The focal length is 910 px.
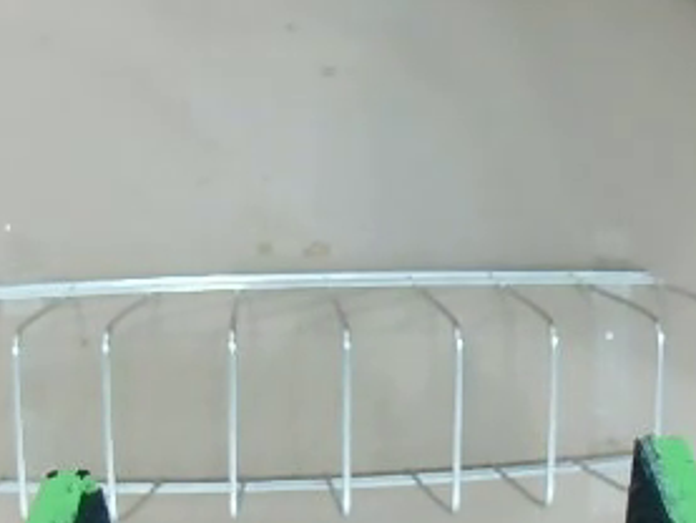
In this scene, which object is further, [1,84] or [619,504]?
[619,504]

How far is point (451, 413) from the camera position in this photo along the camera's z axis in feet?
1.315

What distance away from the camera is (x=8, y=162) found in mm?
382

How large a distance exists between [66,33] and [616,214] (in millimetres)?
260

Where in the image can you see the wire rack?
(342,385)

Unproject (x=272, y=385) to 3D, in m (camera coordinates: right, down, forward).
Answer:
(-0.033, 0.054, 0.394)

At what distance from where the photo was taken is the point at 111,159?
386 millimetres

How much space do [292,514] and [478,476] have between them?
85 mm

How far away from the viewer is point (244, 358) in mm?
392

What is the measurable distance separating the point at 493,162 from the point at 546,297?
0.065 meters

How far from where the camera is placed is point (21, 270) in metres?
0.385

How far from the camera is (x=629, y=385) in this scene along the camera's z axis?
408 mm

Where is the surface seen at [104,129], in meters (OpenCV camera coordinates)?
(-0.106, -0.057, 0.385)

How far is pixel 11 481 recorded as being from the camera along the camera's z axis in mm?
386

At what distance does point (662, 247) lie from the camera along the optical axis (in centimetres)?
40.7

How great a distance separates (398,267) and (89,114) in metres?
0.151
